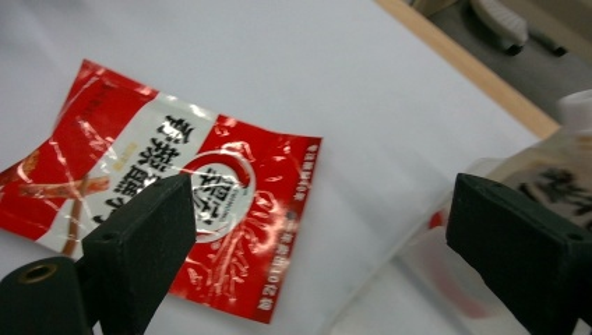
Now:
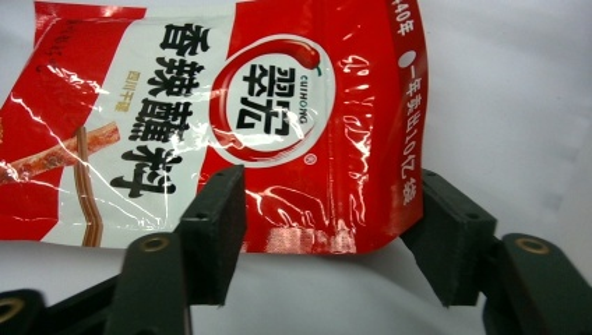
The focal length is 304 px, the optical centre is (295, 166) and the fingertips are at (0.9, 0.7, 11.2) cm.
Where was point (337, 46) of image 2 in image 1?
[261, 181]
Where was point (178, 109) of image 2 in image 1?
[151, 179]
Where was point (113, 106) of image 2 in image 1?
[112, 164]
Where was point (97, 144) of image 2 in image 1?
[93, 188]
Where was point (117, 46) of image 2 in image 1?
[130, 120]
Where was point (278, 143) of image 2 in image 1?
[202, 227]
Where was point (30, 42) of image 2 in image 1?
[67, 81]
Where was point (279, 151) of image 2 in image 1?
[201, 233]
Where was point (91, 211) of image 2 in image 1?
[74, 231]
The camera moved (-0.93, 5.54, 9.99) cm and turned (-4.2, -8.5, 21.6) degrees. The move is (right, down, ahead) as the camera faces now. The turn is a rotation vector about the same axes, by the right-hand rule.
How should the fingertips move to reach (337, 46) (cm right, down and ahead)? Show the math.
Same point in image 1: (261, 181)
Lens distortion: small
Without the rotation = (261, 181) rotated by (4.2, 8.5, -21.6) degrees = (309, 162)
Shift in y = 162 − 46 = 116 px
Pixels from centre = 162 − 166 = -4 px
Depth = (focal length × move down − pixels from centre × move ahead) / shift = (304 × 5.54 − (-4) × 9.99) / 116 = (1684.16 − (-39.96)) / 116 = 1724.12 / 116 = 14.9 cm
Right of the camera = (x − centre x) × depth / focal length = (337 − 295) × 14.9 / 304 = 2.1 cm
Down from the camera = (y − centre y) × depth / focal length = (46 − 166) × 14.9 / 304 = -5.9 cm
Offset = (right, down, depth) − fingertips = (2.1, -5.9, 14.9) − (0.9, 0.7, 11.2) = (1.2, -6.6, 3.7) cm
Is that point where the fingertips would close? no
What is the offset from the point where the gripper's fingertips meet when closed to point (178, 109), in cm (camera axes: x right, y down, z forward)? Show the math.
Same point in image 1: (151, 179)
Lens distortion: small
Without the rotation = (151, 179) rotated by (4.2, 8.5, -21.6) degrees = (212, 198)
Shift in y = 198 − 109 = 89 px
Pixels from centre = 198 − 166 = 32 px
Depth = (focal length × move down − pixels from centre × move ahead) / shift = (304 × 5.54 − 32 × 9.99) / 89 = (1684.16 − 319.68) / 89 = 1364.48 / 89 = 15.3 cm
Right of the camera = (x − centre x) × depth / focal length = (178 − 295) × 15.3 / 304 = -5.9 cm
Down from the camera = (y − centre y) × depth / focal length = (109 − 166) × 15.3 / 304 = -2.9 cm
Offset = (right, down, depth) − fingertips = (-5.9, -2.9, 15.3) − (0.9, 0.7, 11.2) = (-6.8, -3.6, 4.1) cm
Is that point where the fingertips would close? no
